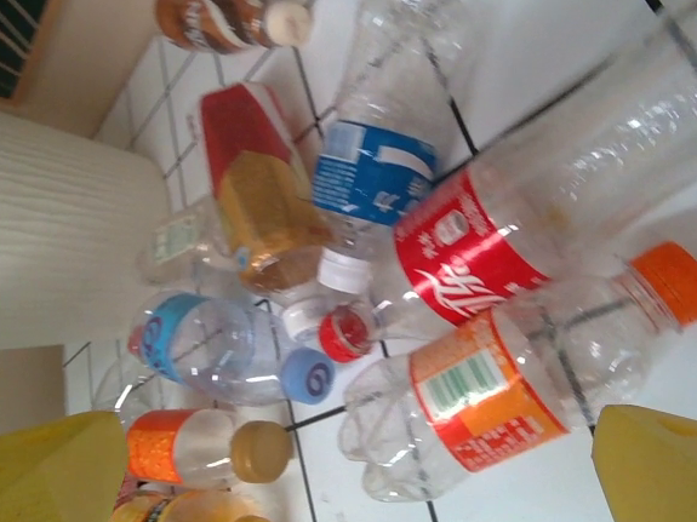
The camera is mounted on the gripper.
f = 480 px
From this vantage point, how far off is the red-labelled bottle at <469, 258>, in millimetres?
Roughly 191 millimetres from the viewpoint.

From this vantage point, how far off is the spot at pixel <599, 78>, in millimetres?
Roughly 218 millimetres from the viewpoint.

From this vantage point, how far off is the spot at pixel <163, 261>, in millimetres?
Roughly 385 millimetres from the viewpoint.

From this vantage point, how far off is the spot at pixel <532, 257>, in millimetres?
Roughly 186 millimetres from the viewpoint.

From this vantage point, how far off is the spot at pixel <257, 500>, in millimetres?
Roughly 364 millimetres from the viewpoint.

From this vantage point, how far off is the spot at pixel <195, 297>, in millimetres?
Roughly 365 millimetres from the viewpoint.

